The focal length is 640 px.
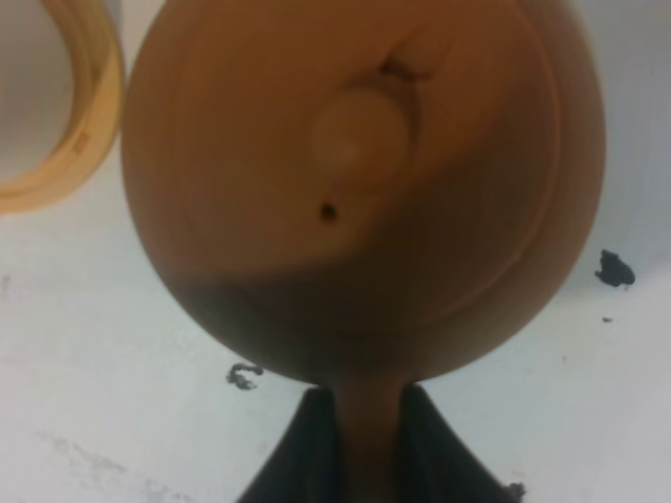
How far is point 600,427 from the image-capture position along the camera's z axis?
0.19m

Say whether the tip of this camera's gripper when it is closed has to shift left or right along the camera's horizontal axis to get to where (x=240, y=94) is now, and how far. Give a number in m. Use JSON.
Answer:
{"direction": "left", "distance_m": 0.025}

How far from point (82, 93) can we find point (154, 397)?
89 millimetres

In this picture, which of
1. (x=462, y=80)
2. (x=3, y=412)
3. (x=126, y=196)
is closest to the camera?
(x=462, y=80)

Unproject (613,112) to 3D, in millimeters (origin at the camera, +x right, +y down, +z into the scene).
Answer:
(71, -36, 165)

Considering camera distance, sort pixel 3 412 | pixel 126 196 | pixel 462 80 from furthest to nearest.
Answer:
1. pixel 3 412
2. pixel 126 196
3. pixel 462 80

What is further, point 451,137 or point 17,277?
point 17,277

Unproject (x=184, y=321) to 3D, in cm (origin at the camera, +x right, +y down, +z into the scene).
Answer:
(-4.5, 2.0, 18.6)

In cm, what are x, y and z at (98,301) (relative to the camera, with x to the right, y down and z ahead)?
(-6.9, 1.4, 18.6)

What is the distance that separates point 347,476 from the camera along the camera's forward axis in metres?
0.10

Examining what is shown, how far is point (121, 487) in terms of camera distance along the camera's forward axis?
199mm

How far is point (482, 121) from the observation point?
0.15 m

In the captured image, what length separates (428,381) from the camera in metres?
0.19

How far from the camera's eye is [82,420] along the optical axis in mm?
195

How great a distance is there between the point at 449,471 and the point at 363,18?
0.10 metres

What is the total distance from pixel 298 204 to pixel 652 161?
9.4 centimetres

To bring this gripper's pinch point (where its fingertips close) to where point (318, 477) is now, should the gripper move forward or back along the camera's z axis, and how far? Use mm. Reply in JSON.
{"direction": "back", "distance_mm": 34}

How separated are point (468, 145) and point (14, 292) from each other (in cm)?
13.4

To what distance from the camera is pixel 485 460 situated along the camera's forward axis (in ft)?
0.62

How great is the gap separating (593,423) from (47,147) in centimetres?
16.6

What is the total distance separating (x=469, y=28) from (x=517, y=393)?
0.333 feet

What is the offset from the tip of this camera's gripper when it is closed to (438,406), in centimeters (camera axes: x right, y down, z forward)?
(2.7, 1.5, 6.7)

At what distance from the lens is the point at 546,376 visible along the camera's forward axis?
18.3 cm

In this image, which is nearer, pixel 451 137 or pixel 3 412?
pixel 451 137

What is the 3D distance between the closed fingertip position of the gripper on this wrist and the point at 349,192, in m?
0.05

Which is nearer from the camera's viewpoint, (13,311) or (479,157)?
(479,157)

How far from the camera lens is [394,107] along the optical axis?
0.15m
